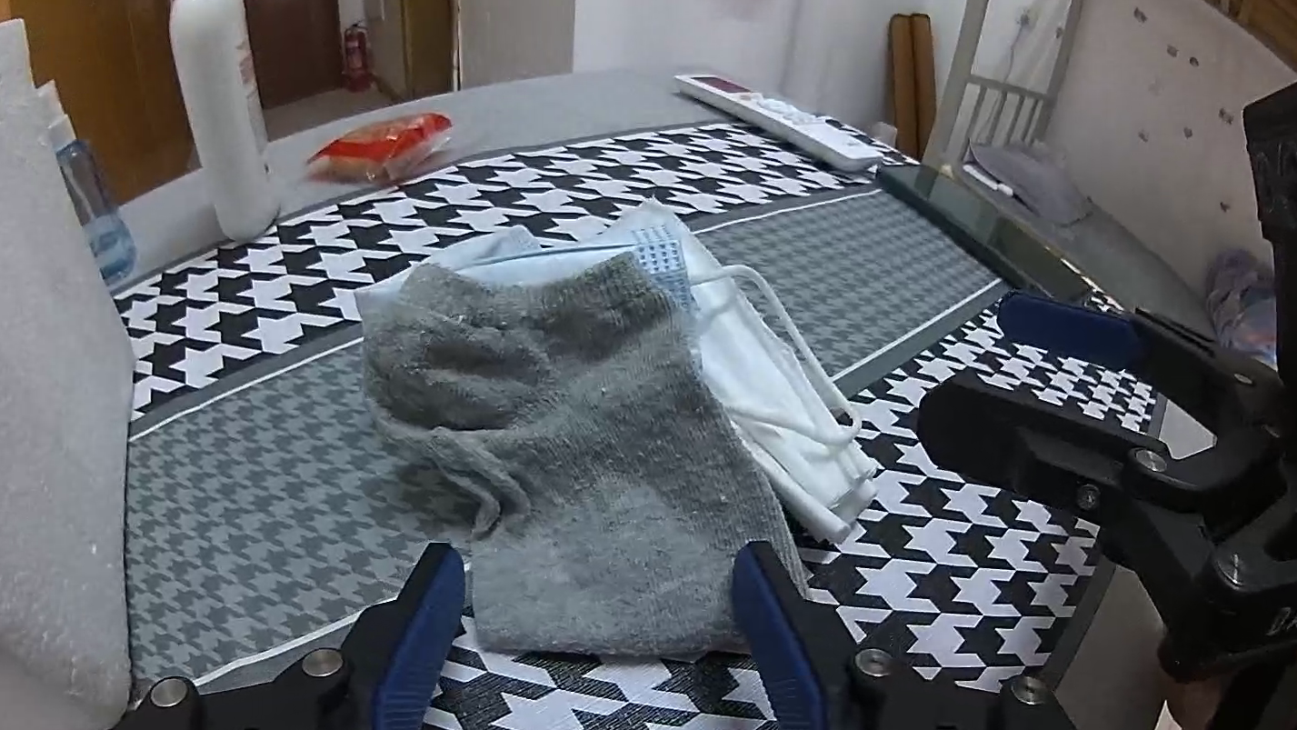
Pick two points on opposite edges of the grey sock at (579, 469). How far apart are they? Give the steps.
Actual size ≈ 9.2 cm
Edges: (493, 288), (668, 654)
Size in the image = √((668 - 493)² + (654 - 288)²) = 406 px
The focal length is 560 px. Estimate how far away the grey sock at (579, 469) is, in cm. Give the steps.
Depth = focal length × actual size / size in the image = 560 × 9.2 / 406 = 12.7 cm
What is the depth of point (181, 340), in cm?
19.4
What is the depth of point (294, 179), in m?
0.30
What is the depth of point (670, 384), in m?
0.12
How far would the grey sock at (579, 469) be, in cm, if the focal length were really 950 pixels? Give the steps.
Depth = focal length × actual size / size in the image = 950 × 9.2 / 406 = 21.5 cm
